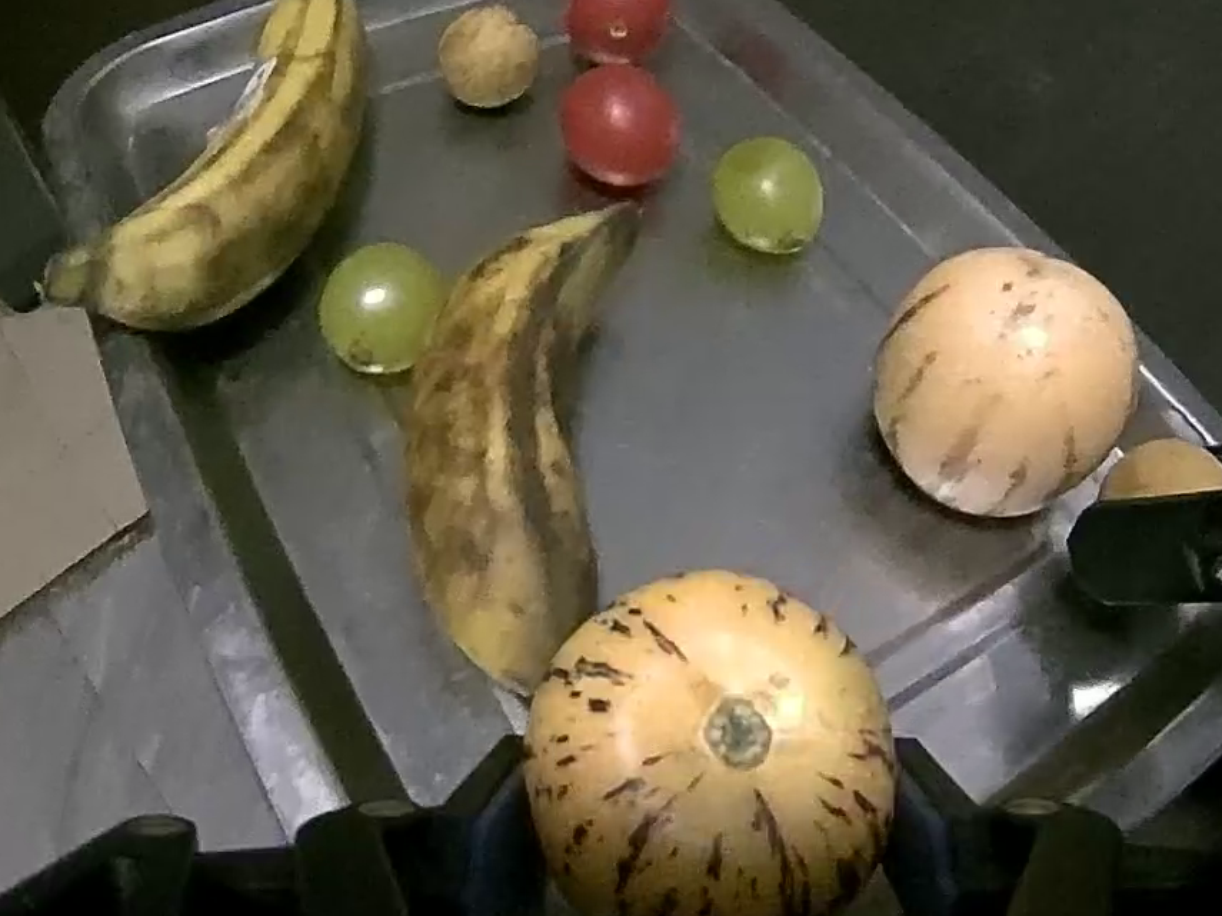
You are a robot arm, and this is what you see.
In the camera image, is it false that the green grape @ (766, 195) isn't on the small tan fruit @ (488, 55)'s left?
No.
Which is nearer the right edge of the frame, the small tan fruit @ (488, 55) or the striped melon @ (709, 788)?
The striped melon.
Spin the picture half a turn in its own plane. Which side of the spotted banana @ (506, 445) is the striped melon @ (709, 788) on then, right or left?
Left.
